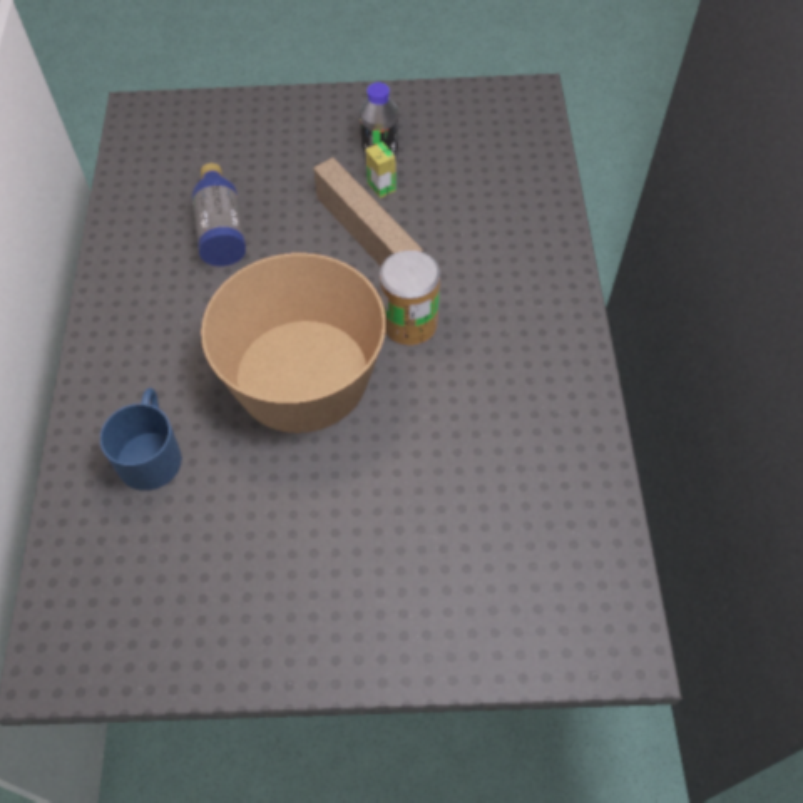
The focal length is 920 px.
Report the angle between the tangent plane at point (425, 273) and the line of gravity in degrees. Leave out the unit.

89

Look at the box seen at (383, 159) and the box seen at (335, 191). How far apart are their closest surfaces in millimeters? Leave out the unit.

40

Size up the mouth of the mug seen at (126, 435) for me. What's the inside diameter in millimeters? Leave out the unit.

78

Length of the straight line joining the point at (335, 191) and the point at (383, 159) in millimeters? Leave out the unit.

85

